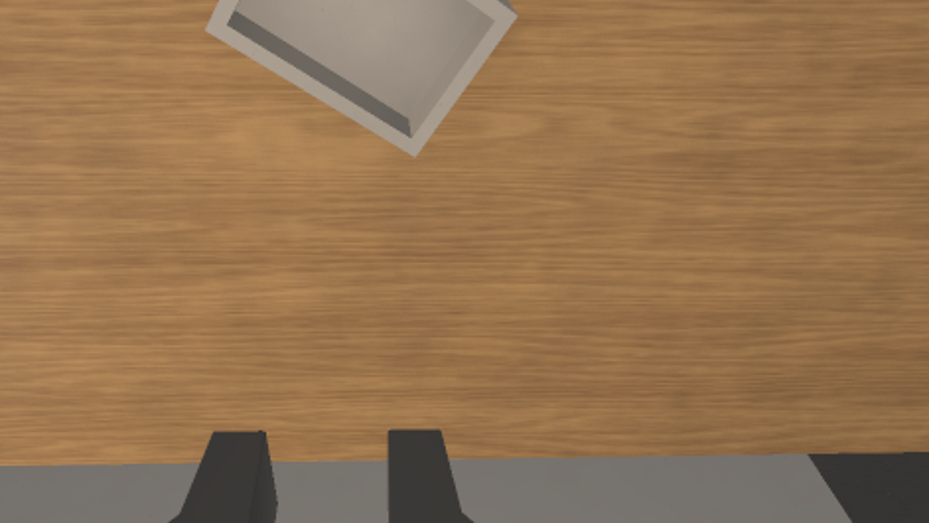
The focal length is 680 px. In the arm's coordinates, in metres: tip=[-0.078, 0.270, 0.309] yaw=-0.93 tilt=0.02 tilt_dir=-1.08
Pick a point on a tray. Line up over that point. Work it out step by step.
Tray: at (367, 36)
Where the gripper would land: (348, 23)
Offset right in the picture ≈ 0.010 m
Offset up in the picture ≈ -0.006 m
Picture right, in the arm's axes = (cos(yaw), sin(yaw)) = (cos(-0.93), sin(-0.93)) = (0.598, -0.802)
Picture up, in the arm's axes = (-sin(yaw), cos(yaw)) = (0.802, 0.598)
Move = offset right × picture right + offset up × picture up = 0.010 × (0.598, -0.802) + (-0.006) × (0.802, 0.598) = (0.001, -0.012) m
Target = tip + move = (-0.078, 0.270) + (0.001, -0.012) = (-0.077, 0.258) m
Distance to move = √(0.001² + (-0.012)²) = 0.012 m
Lined up to begin with (within 0.02 m)? 0.012 < 0.02, so yes
